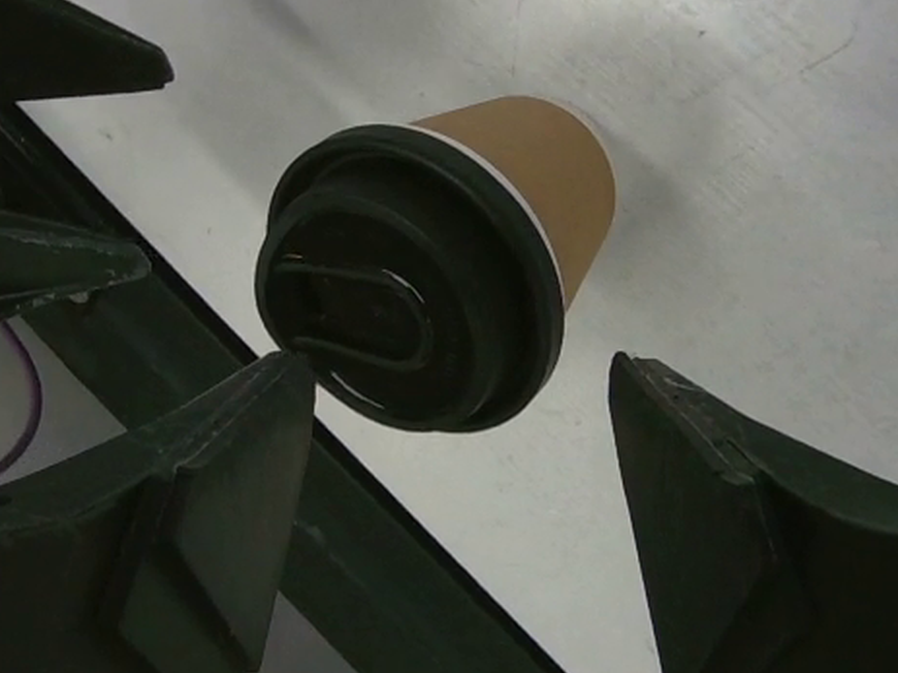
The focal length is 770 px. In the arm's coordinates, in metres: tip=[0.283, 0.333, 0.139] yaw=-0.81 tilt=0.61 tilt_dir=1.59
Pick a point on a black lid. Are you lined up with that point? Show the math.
Black lid: pixel (410, 278)
Spot straight below the gripper: (528, 248)
Gap right in the image: about -0.024 m
Gap up in the image: about -0.008 m
Image right, in the arm's axes = (cos(yaw), sin(yaw)) = (cos(-0.81), sin(-0.81)) = (0.689, -0.724)
Image up, in the arm's axes = (-sin(yaw), cos(yaw)) = (0.724, 0.689)
Move = gap right * image right + gap up * image up = -0.024 * (0.689, -0.724) + (-0.008) * (0.724, 0.689) = (-0.022, 0.012) m
Target = tip + move = (0.283, 0.333) + (-0.022, 0.012) = (0.261, 0.345) m
Length of the move = sqrt((-0.022)^2 + 0.012^2) = 0.025 m
Lined up (within 0.02 m)? 0.025 >= 0.02, so no
